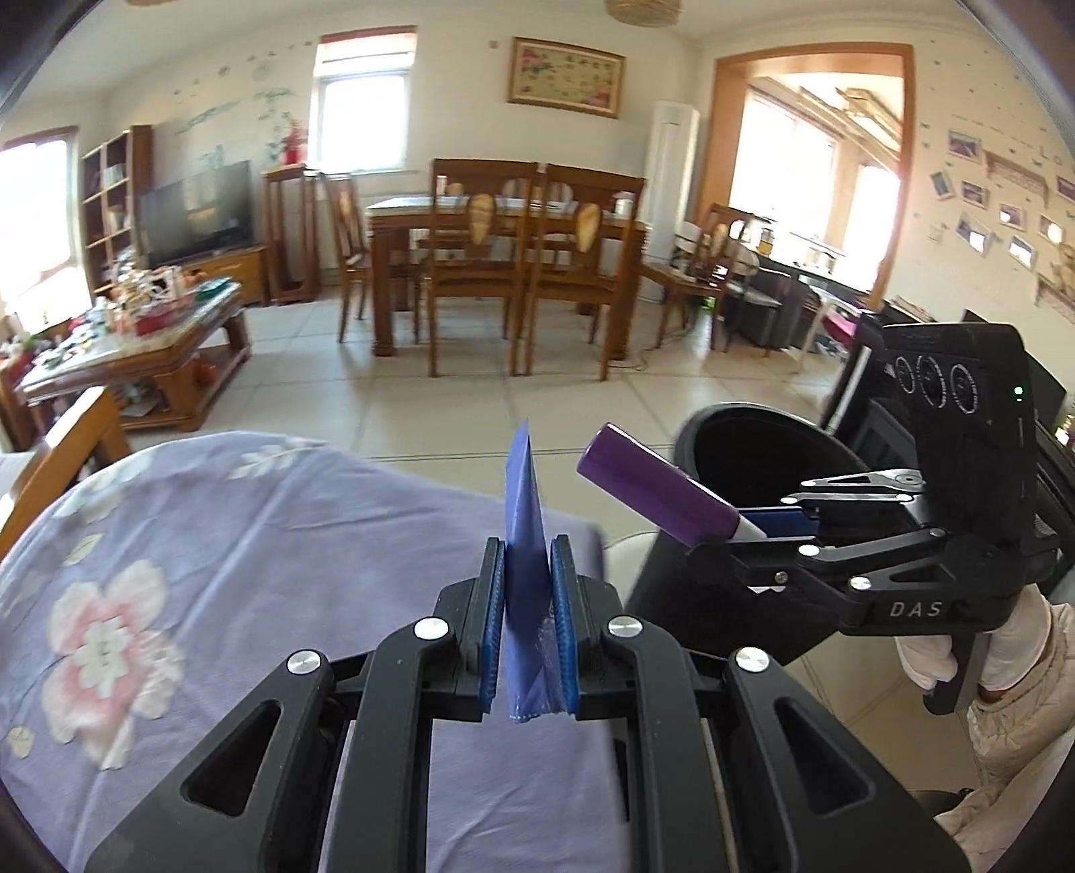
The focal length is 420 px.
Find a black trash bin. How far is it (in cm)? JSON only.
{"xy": [760, 440], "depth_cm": 42.8}
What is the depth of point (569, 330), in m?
2.48
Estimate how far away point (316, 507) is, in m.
0.26
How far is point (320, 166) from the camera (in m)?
2.49
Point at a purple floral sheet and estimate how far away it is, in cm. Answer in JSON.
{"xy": [202, 571], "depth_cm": 20.7}
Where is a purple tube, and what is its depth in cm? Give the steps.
Location: (656, 494)
Opposite edges: (653, 523), (687, 474)
Span in the image = sqrt((687 - 653)^2 + (523 - 474)^2) = 60 px
Physical span: about 2.4 cm
Depth = focal length * physical span / span in the image = 420 * 2.4 / 60 = 16.8 cm
